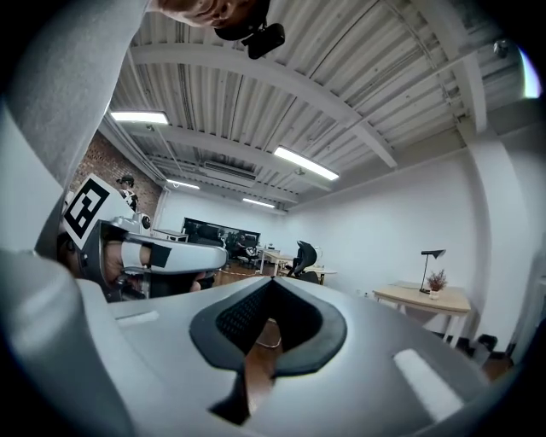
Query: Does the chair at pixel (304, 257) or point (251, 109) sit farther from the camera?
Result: Point (251, 109).
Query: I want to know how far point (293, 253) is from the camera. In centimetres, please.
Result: 441.7 centimetres.
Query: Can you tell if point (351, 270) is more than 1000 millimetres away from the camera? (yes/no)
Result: Yes.
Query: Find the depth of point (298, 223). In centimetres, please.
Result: 452.0 centimetres.
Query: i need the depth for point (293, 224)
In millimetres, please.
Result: 4832 millimetres.
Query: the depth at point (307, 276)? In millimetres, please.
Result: 797 millimetres.
